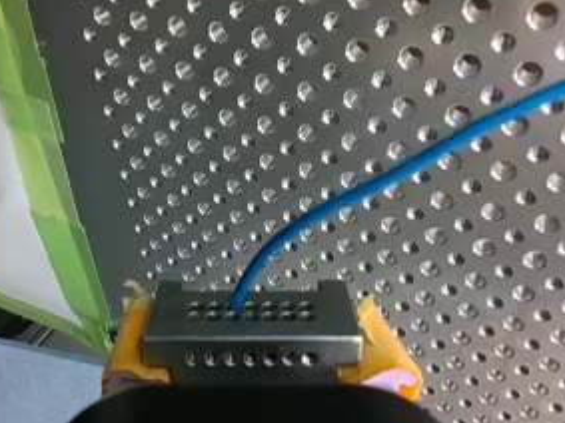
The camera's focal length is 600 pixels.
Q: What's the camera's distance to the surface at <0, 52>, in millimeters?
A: About 316 mm
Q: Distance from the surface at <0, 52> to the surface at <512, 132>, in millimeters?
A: About 256 mm
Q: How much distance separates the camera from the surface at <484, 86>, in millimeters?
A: About 223 mm
